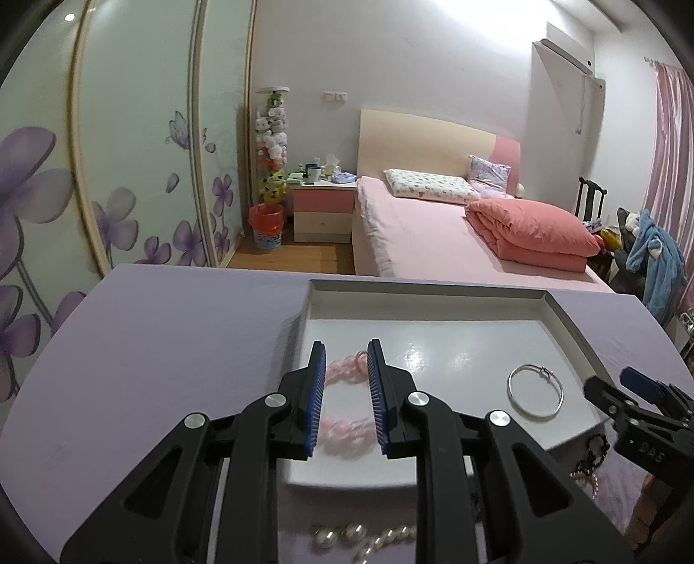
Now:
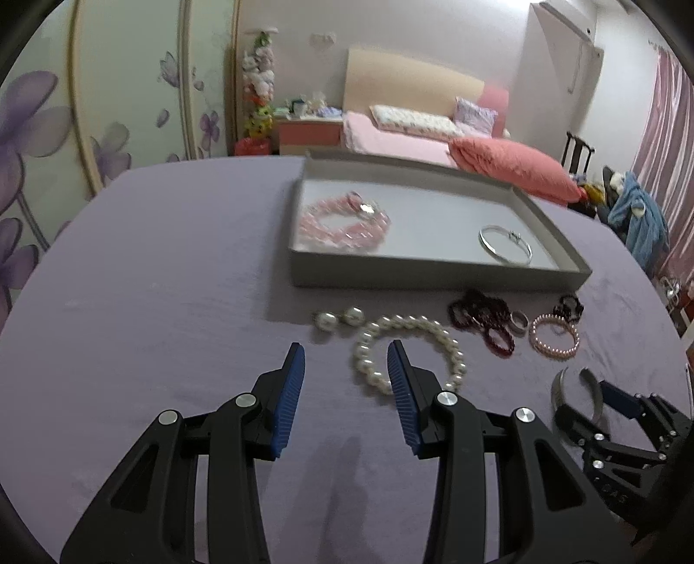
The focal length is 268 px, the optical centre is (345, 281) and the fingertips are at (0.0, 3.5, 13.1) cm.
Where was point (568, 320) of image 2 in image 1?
[591, 470]
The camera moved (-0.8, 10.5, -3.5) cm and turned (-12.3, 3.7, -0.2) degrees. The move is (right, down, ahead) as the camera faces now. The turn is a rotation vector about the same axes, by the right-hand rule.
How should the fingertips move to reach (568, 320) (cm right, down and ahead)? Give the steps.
Same point in image 1: (591, 470)
Lens distortion: too large to triangulate
Depth by eye: about 19.7 cm
Right of the camera: about 22.3 cm
Down from the camera: about 3.9 cm
Offset = (right, down, depth) - fingertips = (22.3, 3.9, 19.7) - (0.0, 3.5, 13.1) = (22.3, 0.4, 6.6) cm
Is that point where the fingertips would close? no
